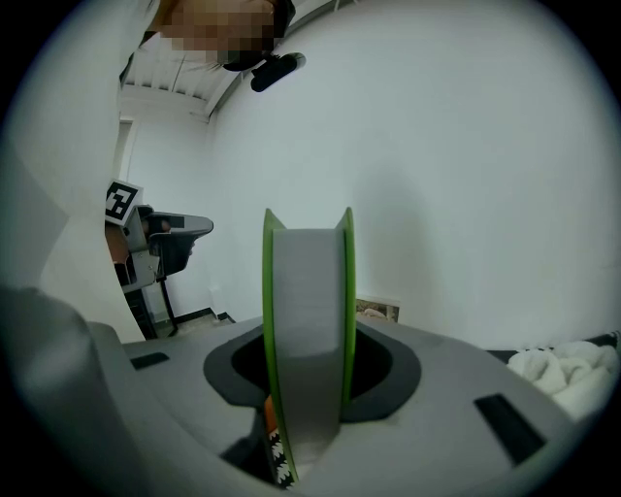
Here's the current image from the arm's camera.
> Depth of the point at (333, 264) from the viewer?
roughly 2.7 inches
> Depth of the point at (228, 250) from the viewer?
roughly 45.6 inches
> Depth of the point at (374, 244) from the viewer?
roughly 18.4 inches
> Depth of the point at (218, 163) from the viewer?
roughly 47.1 inches
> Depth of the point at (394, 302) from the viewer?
roughly 17.1 inches
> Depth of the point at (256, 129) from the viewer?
roughly 31.5 inches
